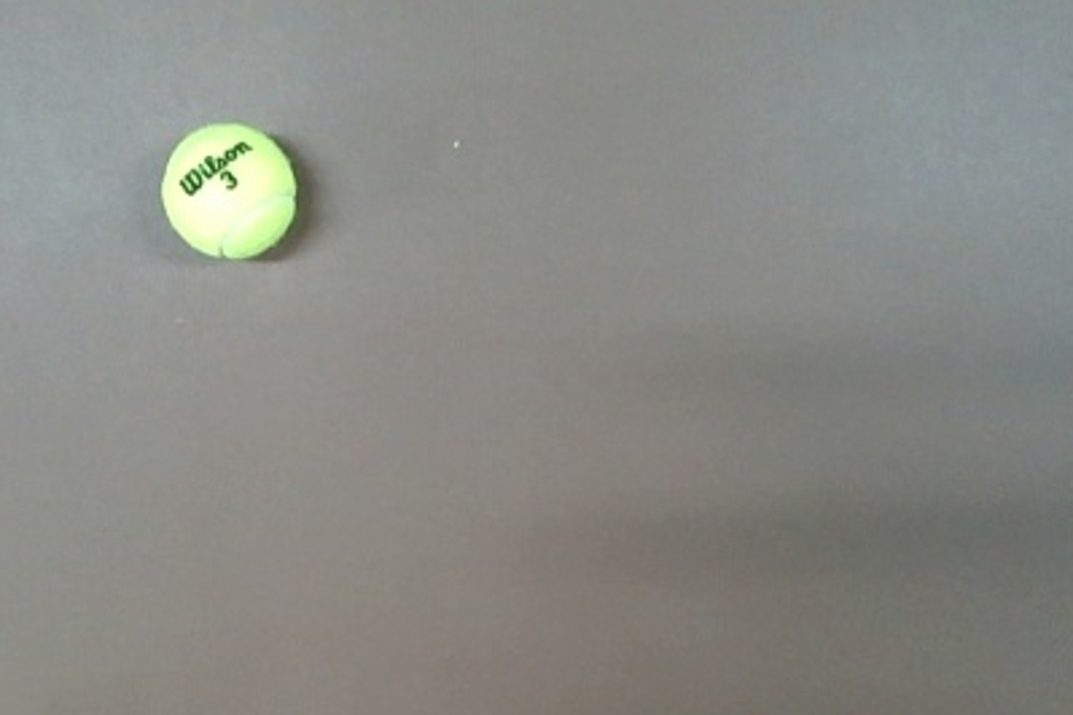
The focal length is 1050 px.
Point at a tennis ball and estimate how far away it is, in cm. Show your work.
Pixel: (229, 189)
Edge pixels: (162, 190), (294, 190)
Size in the image = 294 - 162 = 132 px
Actual size ≈ 6.7 cm
Distance from the camera = focal length × actual size / size in the image = 1050 × 6.7 / 132 = 53.3 cm
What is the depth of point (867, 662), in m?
0.63
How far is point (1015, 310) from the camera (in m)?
0.58
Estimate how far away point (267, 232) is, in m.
0.54
